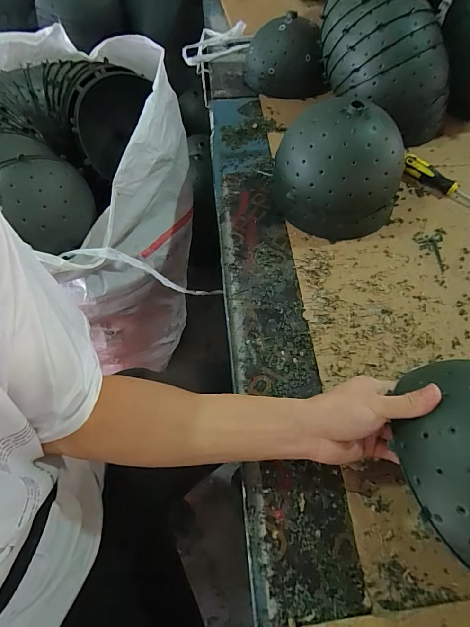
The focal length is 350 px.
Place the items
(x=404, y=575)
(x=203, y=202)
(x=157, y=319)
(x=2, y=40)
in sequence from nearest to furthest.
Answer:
(x=404, y=575)
(x=2, y=40)
(x=157, y=319)
(x=203, y=202)

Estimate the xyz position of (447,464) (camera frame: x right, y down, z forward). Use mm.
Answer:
(182, 126, 307)

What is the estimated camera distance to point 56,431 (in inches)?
13.78

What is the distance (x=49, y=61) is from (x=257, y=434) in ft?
2.63

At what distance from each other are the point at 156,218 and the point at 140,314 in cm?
24.9

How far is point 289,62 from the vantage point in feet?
2.40

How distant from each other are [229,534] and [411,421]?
2.850 feet

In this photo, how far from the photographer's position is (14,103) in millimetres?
608

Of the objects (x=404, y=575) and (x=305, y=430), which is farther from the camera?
(x=404, y=575)

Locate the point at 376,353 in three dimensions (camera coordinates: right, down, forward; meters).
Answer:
(0.197, 0.052, 0.488)

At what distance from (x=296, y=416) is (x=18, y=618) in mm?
345

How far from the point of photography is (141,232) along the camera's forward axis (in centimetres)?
71.3

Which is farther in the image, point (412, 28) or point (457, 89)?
point (457, 89)

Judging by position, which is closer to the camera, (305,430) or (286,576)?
(305,430)

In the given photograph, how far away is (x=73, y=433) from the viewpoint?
14.24 inches

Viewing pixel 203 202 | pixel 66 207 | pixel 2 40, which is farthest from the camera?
pixel 203 202

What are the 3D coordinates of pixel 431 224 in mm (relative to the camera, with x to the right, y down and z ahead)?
(344, -159, 591)

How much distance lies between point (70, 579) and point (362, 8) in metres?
0.94

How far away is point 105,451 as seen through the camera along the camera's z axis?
1.198 feet

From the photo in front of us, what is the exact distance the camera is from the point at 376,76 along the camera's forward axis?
0.59 m

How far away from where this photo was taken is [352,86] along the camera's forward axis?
2.073ft

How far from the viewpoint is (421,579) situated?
0.38 m

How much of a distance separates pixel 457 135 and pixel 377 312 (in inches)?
19.48
